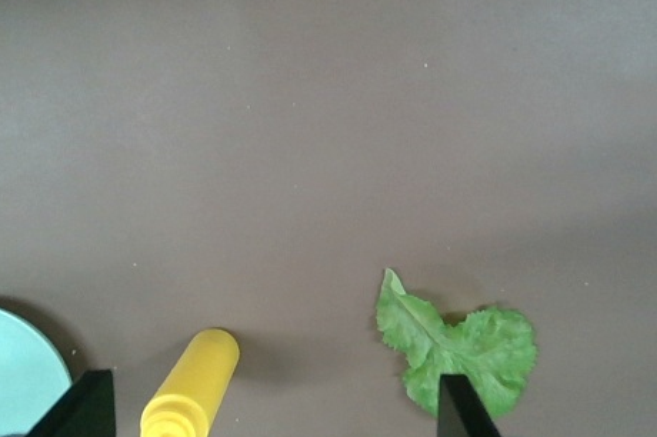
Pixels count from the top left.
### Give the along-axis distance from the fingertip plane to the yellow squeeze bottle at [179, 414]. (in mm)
Approximately 199 mm.

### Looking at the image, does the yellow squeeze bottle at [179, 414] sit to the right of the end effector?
No.

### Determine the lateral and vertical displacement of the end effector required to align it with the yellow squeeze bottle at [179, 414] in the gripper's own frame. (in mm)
82 mm left, 120 mm down.

